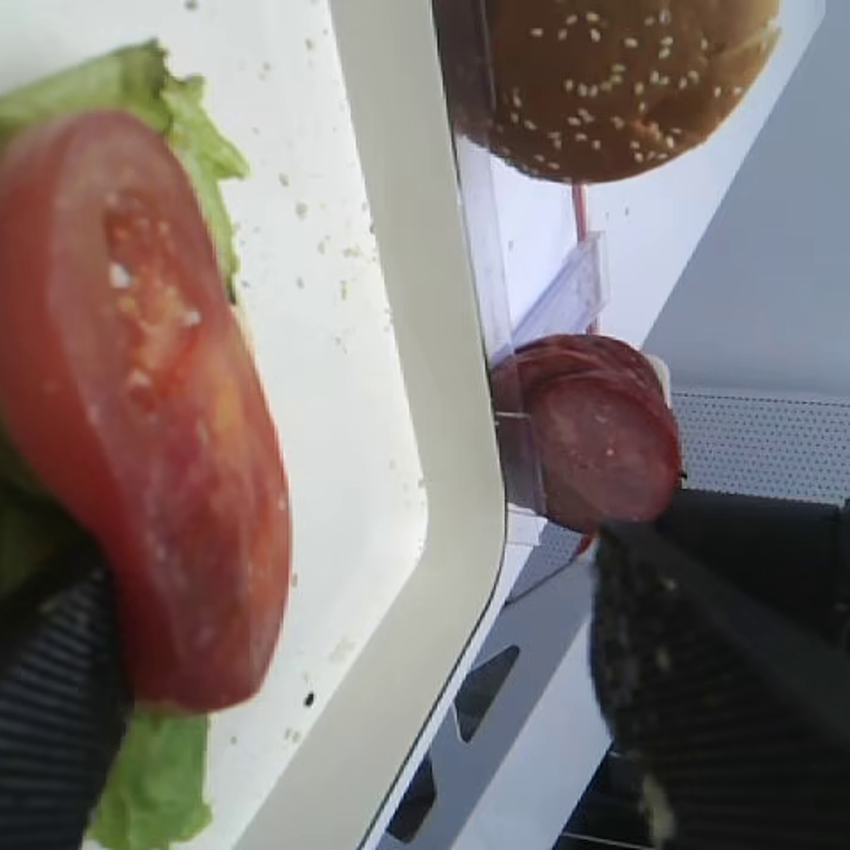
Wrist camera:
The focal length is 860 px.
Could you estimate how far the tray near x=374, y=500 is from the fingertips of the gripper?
Roughly 131 millimetres
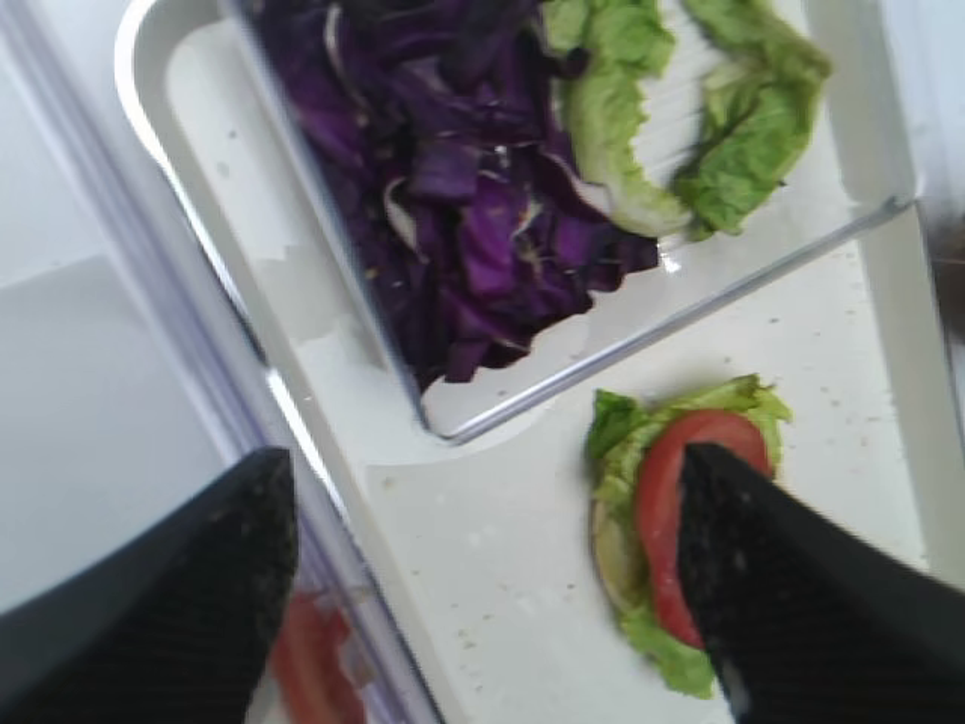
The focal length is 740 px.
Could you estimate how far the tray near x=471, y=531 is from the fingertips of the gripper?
Roughly 152 millimetres
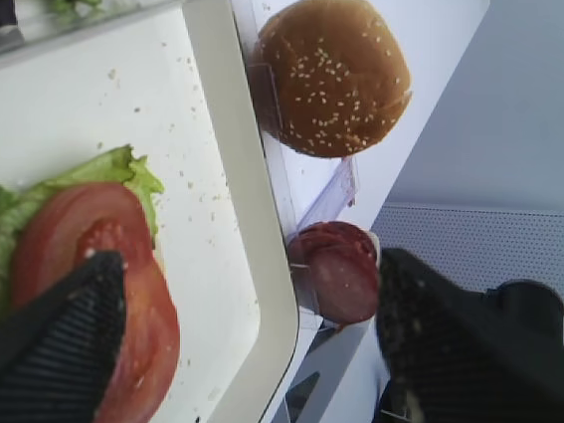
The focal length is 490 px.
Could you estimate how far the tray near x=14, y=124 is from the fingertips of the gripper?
Roughly 105 millimetres
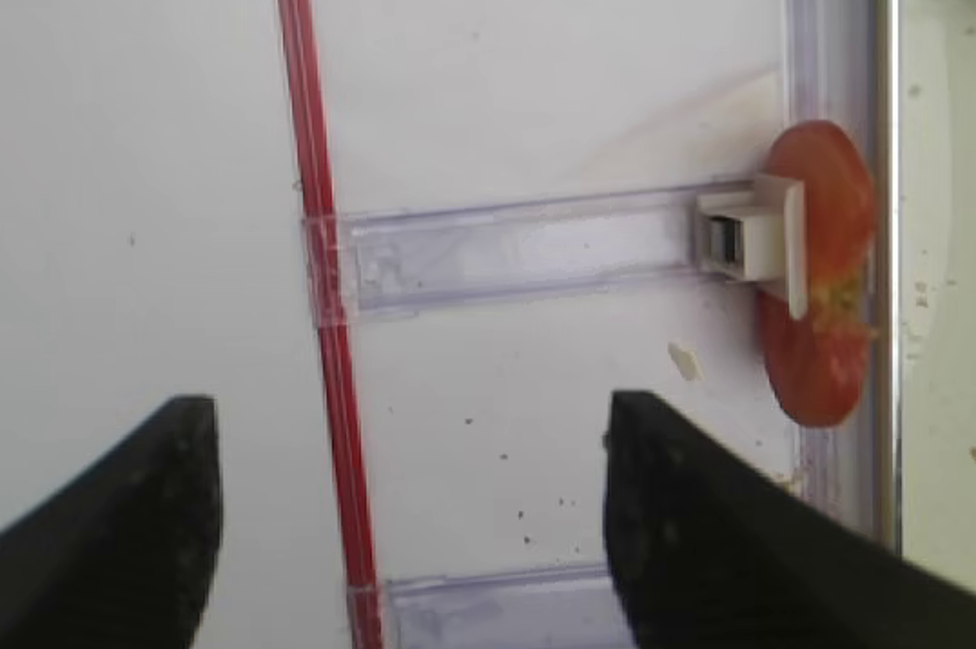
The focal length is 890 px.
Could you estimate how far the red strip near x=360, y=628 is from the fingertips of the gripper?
Roughly 244 millimetres
